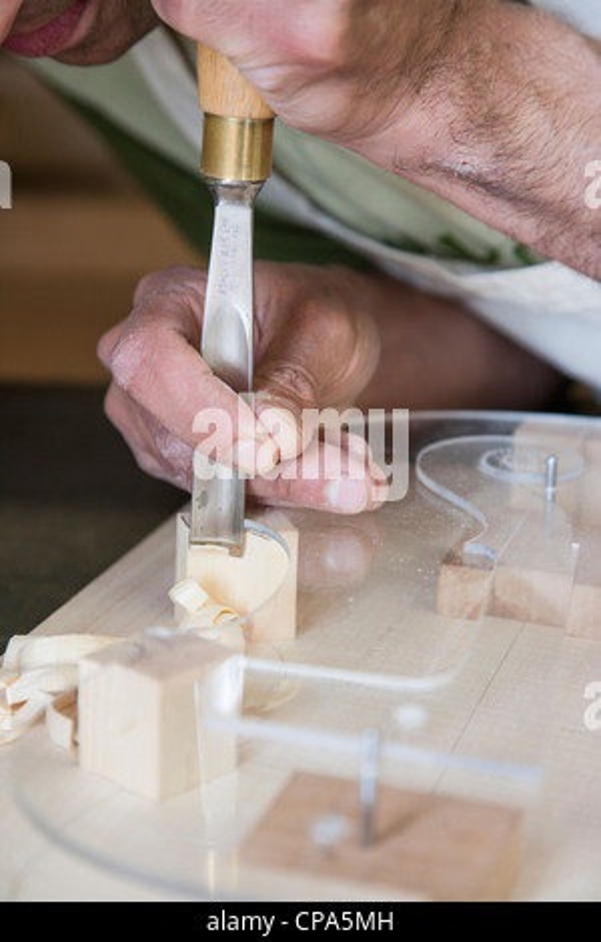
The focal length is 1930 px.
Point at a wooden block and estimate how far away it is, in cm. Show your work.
Location: (397, 848)
Edges: (249, 838), (517, 854)
Size in pixels = √((517 - 249)² + (854 - 838)²) = 268 px
Real size ≈ 9.2 cm
Depth = focal length · real size / size in pixels = 1930 · 9.2 / 268 = 66.3 cm
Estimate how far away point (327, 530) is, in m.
0.88
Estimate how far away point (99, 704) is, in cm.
71.0
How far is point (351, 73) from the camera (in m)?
0.78
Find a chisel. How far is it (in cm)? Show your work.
Location: (227, 271)
Edges: (219, 544), (235, 71)
Size in pixels = √((235 - 219)² + (544 - 71)²) = 473 px
Real size ≈ 19.7 cm
Depth = focal length · real size / size in pixels = 1930 · 19.7 / 473 = 80.4 cm
